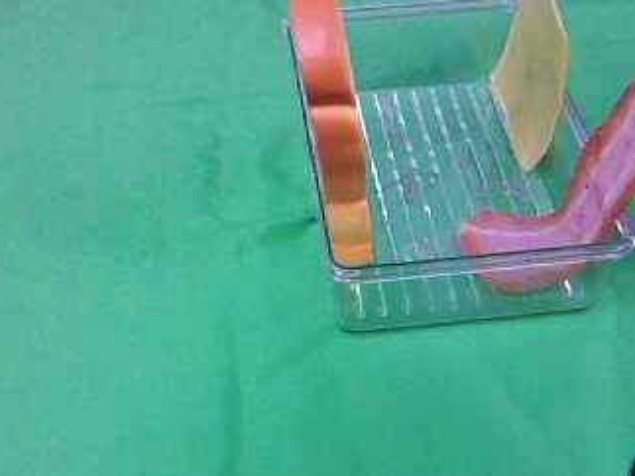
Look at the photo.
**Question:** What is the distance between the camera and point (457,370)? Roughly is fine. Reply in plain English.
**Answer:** Point (457,370) appears at a camera distance of 43 cm.

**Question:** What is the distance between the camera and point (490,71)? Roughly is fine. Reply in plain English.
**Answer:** Point (490,71) appears at a camera distance of 57 cm.

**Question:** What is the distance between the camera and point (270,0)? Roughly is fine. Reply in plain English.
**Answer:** Point (270,0) appears at a camera distance of 62 cm.

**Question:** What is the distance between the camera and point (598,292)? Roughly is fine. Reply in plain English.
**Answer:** Point (598,292) appears at a camera distance of 45 cm.

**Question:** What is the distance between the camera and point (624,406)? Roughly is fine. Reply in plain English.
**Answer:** Point (624,406) appears at a camera distance of 42 cm.

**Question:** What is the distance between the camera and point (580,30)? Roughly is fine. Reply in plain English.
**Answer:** Point (580,30) appears at a camera distance of 60 cm.

